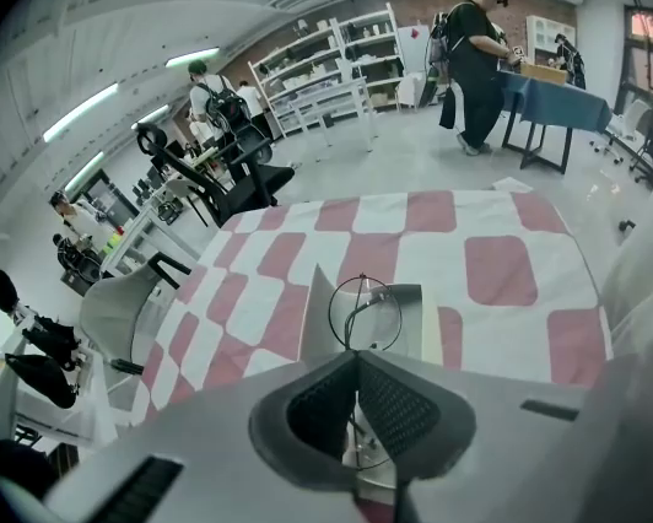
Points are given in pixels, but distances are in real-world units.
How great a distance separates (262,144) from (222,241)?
0.754 m

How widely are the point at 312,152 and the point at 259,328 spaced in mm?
2833

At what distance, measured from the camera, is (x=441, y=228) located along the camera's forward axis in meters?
0.192

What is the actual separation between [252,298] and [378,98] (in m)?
4.189

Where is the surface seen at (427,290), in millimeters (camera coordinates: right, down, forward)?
(87, 25, 145)

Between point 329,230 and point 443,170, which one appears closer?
point 329,230

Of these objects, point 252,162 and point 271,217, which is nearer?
point 271,217

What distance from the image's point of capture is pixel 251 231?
351 millimetres

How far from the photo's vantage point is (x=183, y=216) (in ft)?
10.997

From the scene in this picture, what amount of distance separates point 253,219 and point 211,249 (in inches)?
4.48

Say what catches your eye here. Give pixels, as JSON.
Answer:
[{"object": "glasses case", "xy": [323, 319]}, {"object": "thin wire glasses", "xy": [373, 301]}]

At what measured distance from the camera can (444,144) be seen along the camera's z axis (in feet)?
4.902

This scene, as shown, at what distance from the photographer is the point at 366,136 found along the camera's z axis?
1824 millimetres

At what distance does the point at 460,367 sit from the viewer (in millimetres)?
112

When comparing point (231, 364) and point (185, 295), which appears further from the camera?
point (185, 295)

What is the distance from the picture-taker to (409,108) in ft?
8.460

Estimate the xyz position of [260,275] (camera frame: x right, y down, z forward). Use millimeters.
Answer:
(-96, 20, 266)

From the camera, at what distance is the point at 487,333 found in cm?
11.5
